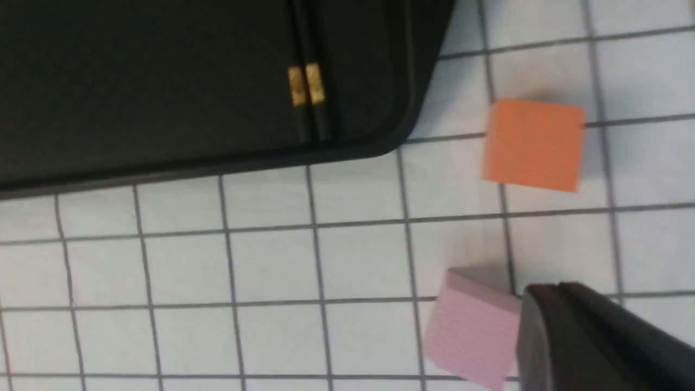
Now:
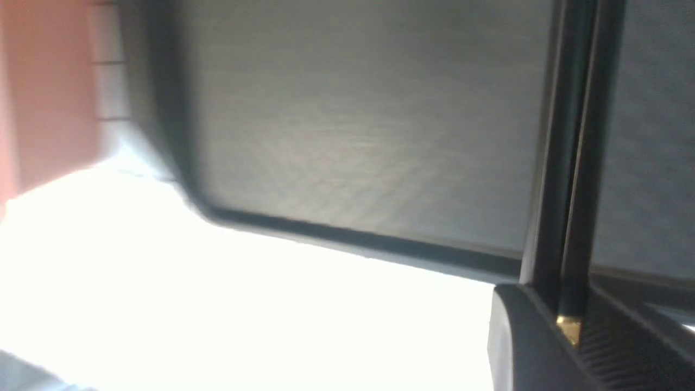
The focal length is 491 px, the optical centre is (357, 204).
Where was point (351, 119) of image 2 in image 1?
out of view
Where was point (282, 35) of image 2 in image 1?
out of view
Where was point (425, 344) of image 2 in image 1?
[84, 284]
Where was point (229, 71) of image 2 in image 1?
out of view
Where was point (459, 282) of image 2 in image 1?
[99, 212]
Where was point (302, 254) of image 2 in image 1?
out of view
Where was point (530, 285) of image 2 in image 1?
on the gripper
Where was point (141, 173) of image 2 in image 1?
out of view
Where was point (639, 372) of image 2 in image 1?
on the gripper
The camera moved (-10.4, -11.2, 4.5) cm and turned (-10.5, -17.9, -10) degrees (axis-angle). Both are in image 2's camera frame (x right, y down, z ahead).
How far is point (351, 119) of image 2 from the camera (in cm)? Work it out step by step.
Same point in image 1: out of view, so can't triangulate
Estimated depth ≈ 27.4 cm
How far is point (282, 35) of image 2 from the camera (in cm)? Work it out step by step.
Same point in image 1: out of view, so can't triangulate
Estimated depth ≈ 28.3 cm
